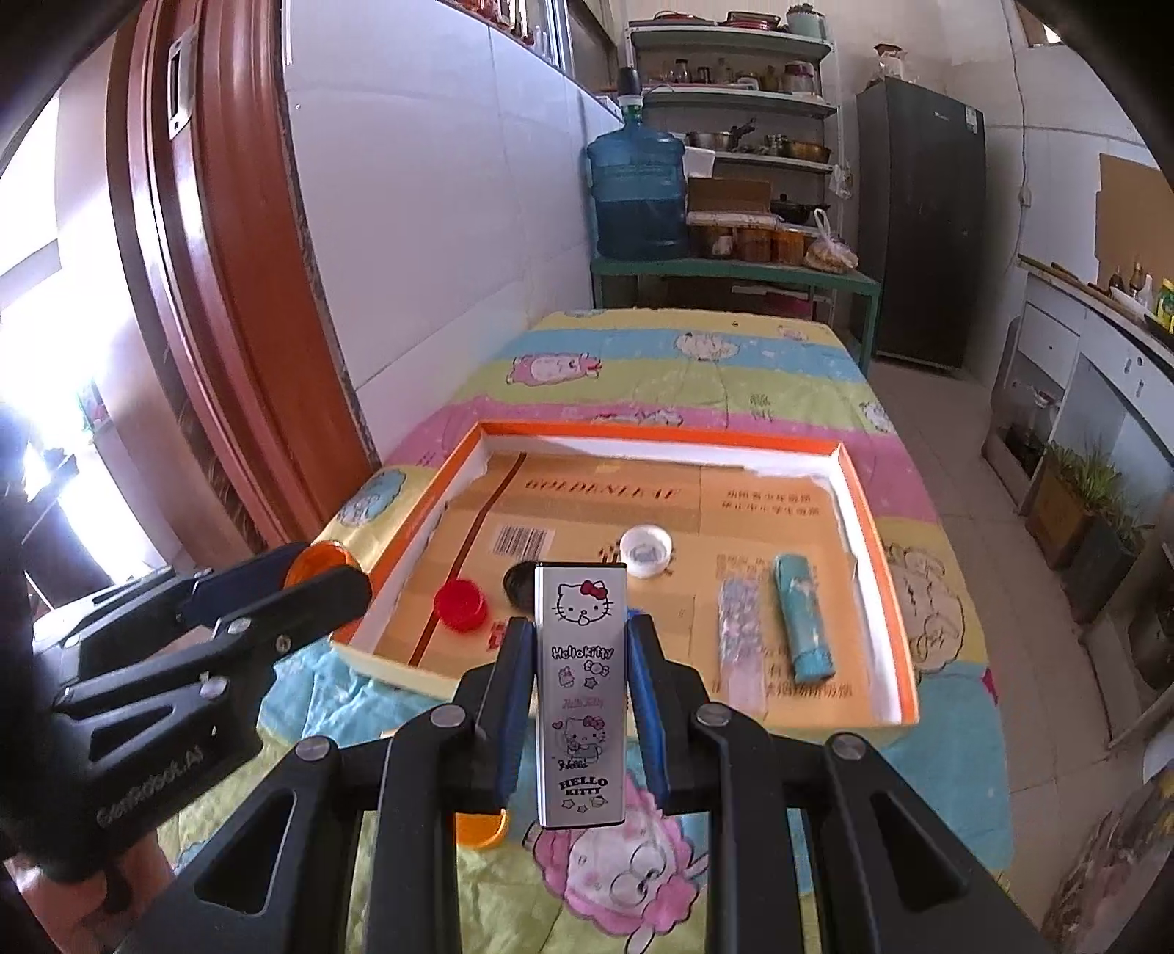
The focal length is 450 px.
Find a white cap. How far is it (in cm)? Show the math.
Location: (646, 549)
Edges: (619, 551), (672, 551)
Size in the image = 672 - 619 = 53 px
True size ≈ 3.2 cm
Distance = focal length × true size / size in the image = 450 × 3.2 / 53 = 27.2 cm
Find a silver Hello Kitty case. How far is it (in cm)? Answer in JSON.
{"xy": [580, 683], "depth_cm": 11.0}
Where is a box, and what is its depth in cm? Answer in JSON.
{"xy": [838, 526], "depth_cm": 27.9}
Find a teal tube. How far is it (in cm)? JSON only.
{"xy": [804, 617], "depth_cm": 21.9}
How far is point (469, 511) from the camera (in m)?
0.318
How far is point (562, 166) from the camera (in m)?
0.798
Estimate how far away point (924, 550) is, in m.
0.257
